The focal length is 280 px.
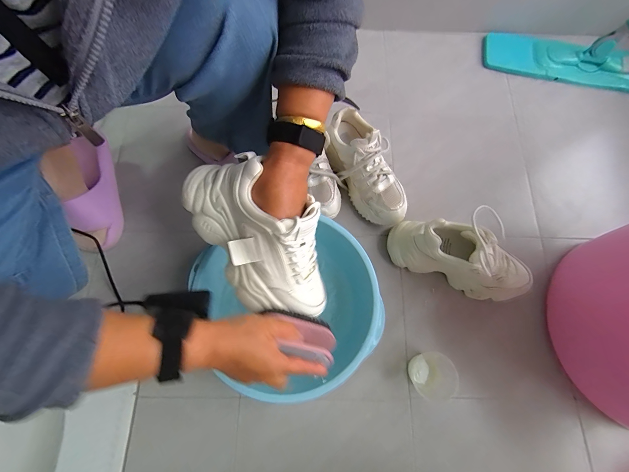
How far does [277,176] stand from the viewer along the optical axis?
12.43 inches

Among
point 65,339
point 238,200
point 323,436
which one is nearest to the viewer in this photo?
point 65,339

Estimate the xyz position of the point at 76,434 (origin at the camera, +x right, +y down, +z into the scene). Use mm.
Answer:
(-394, 327, 465)

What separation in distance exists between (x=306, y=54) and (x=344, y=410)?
535 millimetres

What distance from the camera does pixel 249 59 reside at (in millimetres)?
288

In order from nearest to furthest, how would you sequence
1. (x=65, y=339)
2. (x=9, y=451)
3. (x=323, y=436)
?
(x=65, y=339) < (x=323, y=436) < (x=9, y=451)

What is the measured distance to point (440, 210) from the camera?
2.000 ft

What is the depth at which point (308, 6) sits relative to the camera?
0.863ft

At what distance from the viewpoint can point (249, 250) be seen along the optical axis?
1.124 ft

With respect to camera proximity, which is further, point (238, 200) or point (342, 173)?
point (342, 173)

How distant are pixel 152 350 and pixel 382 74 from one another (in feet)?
2.40

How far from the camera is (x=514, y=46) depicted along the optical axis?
709 millimetres

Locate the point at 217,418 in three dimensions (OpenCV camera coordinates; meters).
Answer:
(-0.167, 0.315, 0.486)

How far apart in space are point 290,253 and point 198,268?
0.20 meters

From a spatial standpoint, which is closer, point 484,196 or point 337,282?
point 337,282

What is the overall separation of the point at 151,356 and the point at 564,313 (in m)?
0.74

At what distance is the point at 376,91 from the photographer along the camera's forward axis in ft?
2.20

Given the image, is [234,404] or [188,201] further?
[234,404]

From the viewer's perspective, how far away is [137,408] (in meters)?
0.48

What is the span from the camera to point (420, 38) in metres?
0.72

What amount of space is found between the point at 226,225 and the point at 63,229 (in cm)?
31.2

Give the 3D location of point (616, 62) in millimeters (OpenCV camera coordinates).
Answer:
(725, -415, 676)

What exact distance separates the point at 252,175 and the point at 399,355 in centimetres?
42.4
